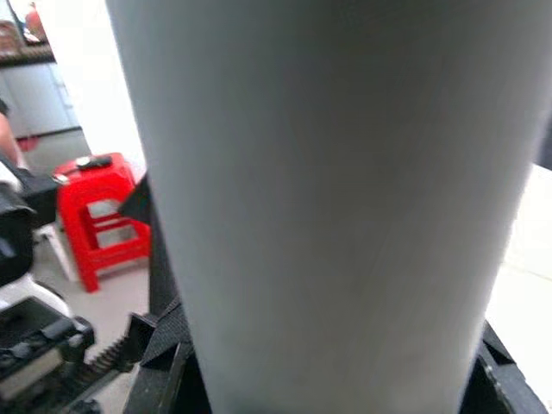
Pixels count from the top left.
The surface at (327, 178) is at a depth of 4 cm.
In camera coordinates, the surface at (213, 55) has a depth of 4 cm.
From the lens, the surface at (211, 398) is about 7 cm away.
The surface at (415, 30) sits 4 cm from the camera.
